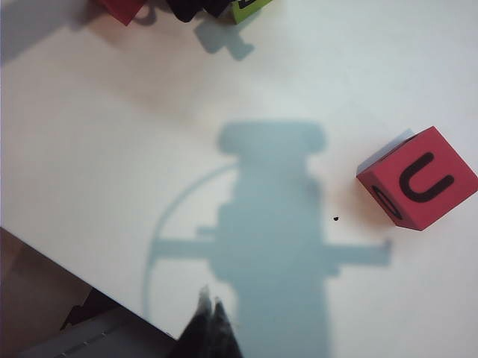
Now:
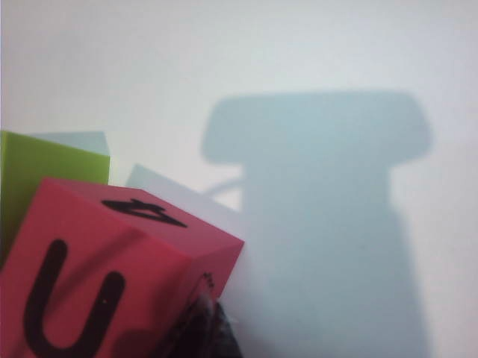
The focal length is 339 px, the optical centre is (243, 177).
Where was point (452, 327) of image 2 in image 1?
[377, 101]
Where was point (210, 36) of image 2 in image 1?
out of view
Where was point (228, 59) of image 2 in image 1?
out of view
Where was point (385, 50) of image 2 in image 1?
out of view
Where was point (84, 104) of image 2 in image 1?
out of view
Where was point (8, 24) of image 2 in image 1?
out of view
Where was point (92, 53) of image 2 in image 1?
out of view
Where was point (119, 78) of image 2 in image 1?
out of view
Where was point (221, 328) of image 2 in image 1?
on the gripper
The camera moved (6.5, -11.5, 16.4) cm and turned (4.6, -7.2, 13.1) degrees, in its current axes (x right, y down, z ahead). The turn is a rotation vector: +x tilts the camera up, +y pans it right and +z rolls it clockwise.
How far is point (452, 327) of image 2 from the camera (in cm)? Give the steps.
Match in image 1: (377, 101)
Lens distortion: small
Corrected for the turn = (377, 101) rotated by (-4.6, 7.2, -13.1) degrees = (407, 91)
Disparity in y = 91 - 327 = -236 px
Pixels from centre = 91 - 177 = -86 px
Depth = (focal length · move down - pixels from centre · move ahead) / disparity = (339 · (-11.5) - (-86) · 16.4) / (-236) = (-3898.5 - (-1410.4)) / (-236) = -2488.1 / (-236) = 10.5 cm
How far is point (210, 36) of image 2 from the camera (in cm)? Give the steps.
Match in image 1: out of view, so can't triangulate
Estimated depth ≈ 14.0 cm
